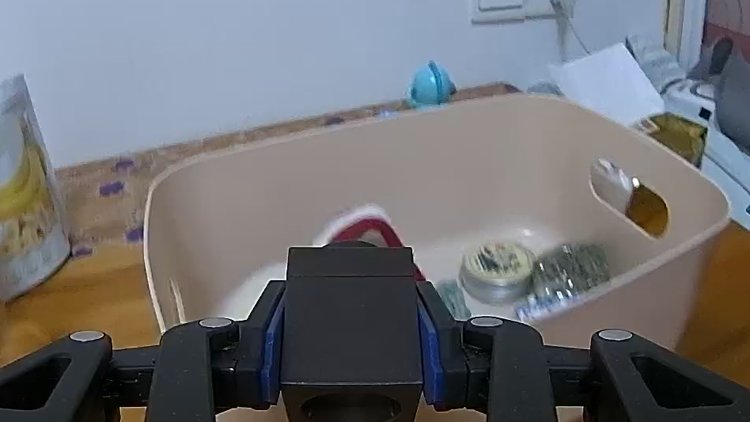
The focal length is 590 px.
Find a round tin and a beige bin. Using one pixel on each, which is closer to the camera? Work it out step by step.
Round tin: at (492, 274), depth: about 39.1 cm
Beige bin: at (694, 204), depth: about 30.5 cm
Depths: 30.5 < 39.1
Closer to the camera: beige bin
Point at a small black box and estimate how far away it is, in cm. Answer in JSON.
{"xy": [349, 332], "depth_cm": 12.3}
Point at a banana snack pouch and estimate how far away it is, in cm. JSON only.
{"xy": [0, 182], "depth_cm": 41.0}
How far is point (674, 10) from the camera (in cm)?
86.2
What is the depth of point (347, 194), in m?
0.405
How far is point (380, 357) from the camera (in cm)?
11.8
